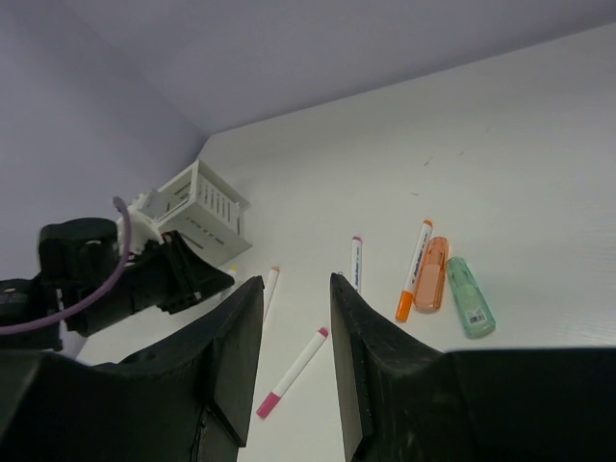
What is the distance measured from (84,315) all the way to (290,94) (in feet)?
1.894

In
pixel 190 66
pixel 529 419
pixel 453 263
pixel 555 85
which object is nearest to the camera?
pixel 529 419

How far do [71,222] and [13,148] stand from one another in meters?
0.456

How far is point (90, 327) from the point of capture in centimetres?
39.1

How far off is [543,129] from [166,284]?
1.551ft

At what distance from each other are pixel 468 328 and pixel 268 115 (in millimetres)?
674

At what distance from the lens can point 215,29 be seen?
0.699 metres

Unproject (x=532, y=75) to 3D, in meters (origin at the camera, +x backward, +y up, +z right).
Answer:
(-0.479, 0.202, 0.284)

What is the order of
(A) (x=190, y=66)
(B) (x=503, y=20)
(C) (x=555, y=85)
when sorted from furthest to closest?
1. (A) (x=190, y=66)
2. (B) (x=503, y=20)
3. (C) (x=555, y=85)

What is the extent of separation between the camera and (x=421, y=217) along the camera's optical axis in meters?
0.456

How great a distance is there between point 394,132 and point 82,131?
63.5 cm

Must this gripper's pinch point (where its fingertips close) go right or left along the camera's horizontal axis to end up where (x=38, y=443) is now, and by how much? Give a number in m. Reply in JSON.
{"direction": "left", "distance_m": 0.018}

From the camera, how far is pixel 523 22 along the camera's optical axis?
50.4 centimetres

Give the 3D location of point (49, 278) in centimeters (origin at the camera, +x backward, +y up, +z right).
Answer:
(-37.3, -4.4, -25.8)

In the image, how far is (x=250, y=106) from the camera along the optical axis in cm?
85.5

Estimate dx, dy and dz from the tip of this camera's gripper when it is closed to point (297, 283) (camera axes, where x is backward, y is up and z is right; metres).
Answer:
(-0.365, -0.048, -0.011)

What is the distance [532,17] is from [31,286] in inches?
26.61

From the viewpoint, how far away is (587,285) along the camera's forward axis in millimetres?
316

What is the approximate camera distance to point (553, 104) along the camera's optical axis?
0.436m

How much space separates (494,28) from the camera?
525 mm

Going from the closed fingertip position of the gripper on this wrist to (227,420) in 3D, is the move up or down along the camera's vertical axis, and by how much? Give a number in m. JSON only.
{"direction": "down", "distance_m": 0.022}

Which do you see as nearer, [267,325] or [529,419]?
[529,419]

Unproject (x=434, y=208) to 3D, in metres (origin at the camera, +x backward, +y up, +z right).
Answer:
(-0.452, 0.030, 0.148)

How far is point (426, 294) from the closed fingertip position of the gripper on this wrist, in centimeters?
26.7

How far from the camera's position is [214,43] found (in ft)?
2.397

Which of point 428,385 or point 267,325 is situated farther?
point 267,325

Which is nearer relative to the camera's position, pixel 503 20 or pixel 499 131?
pixel 499 131
